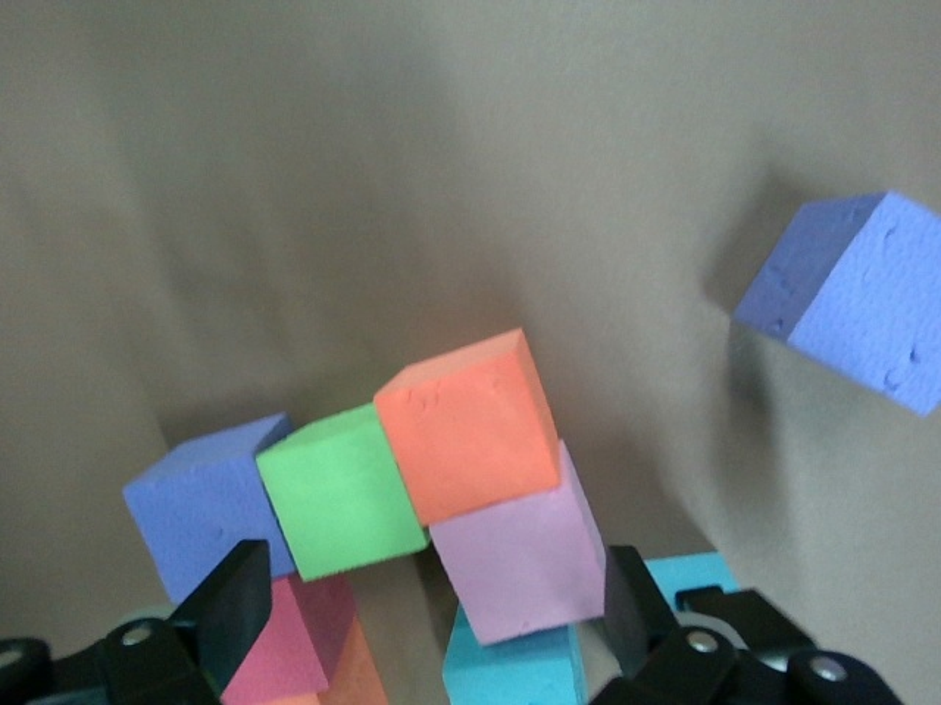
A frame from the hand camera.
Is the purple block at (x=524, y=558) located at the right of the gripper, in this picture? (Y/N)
Y
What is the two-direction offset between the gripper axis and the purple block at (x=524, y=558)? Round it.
right by 0.03m, then down by 0.03m
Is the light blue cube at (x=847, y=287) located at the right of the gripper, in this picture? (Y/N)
Y
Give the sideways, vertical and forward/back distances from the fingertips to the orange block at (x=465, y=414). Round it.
right by 0.01m, then up by 0.03m, then forward by 0.06m
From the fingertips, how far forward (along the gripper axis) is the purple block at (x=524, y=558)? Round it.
0.07m
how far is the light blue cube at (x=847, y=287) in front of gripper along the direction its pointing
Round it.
0.04m
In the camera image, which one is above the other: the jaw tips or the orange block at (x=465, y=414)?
the orange block at (x=465, y=414)
